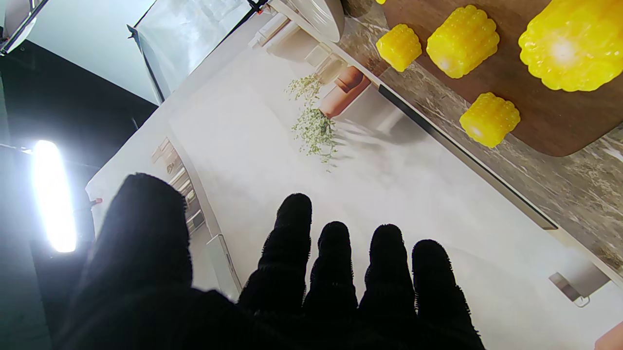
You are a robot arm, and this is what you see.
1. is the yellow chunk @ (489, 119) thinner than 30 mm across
no
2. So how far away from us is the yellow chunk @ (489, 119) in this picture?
around 25 cm
